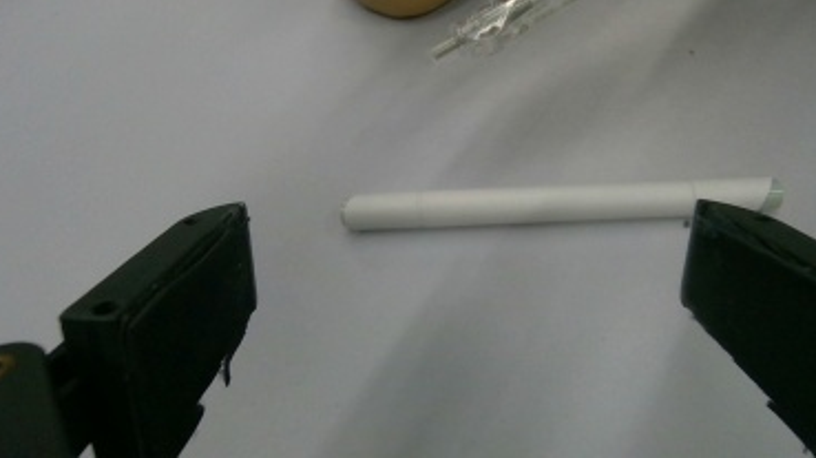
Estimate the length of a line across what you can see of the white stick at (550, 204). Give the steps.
Real size ≈ 14.5 cm
Edge pixels: (341, 213), (781, 195)
Size in the image = √((781 - 341)² + (213 - 195)²) = 440 px
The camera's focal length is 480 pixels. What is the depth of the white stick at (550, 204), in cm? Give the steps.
Depth = focal length × real size / size in the image = 480 × 14.5 / 440 = 15.8 cm
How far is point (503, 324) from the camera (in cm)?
15.1
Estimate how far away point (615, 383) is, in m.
0.138
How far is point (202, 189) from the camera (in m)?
0.197
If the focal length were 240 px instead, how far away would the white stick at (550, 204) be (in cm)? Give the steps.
Depth = focal length × real size / size in the image = 240 × 14.5 / 440 = 7.9 cm
